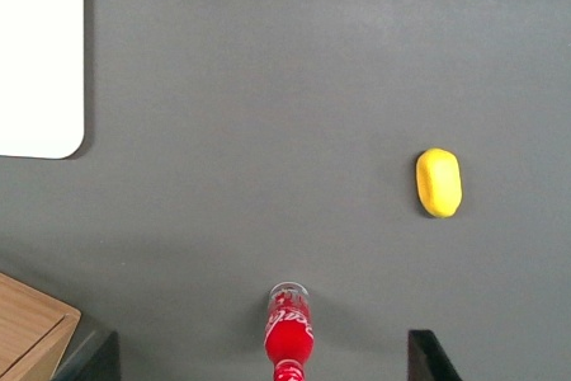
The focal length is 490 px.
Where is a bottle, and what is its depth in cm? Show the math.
Pixel: (289, 335)
Endpoints: (265, 340), (312, 340)
Size in pixels = 312 - 265 = 47 px
Real size ≈ 4.7 cm
Depth = focal length · real size / size in pixels = 490 · 4.7 / 47 = 49.0 cm
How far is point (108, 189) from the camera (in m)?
0.591
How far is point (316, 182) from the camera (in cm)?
59.8
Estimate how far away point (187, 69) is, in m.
0.572
